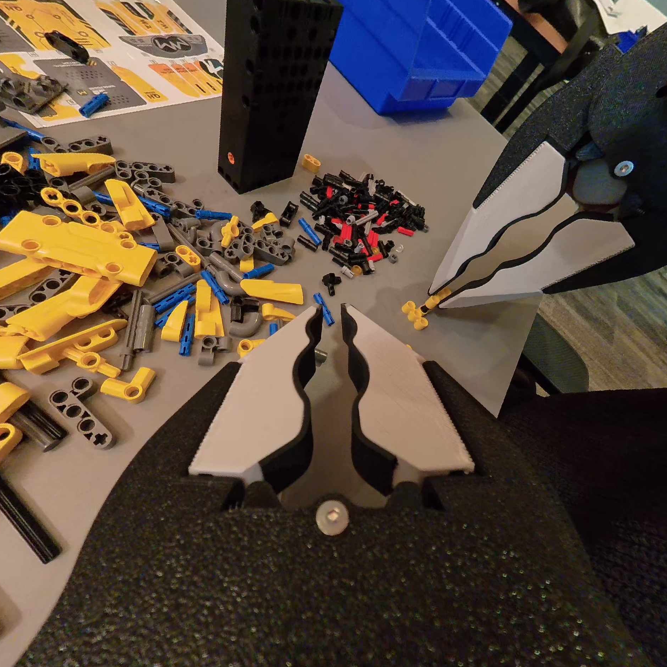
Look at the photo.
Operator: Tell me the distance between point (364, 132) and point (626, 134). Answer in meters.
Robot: 0.259 m
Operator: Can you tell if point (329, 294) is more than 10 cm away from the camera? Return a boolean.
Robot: true
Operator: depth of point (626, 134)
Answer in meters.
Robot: 0.117 m
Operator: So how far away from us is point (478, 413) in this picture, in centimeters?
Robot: 7.7 cm
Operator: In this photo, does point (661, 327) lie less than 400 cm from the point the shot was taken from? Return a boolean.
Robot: true
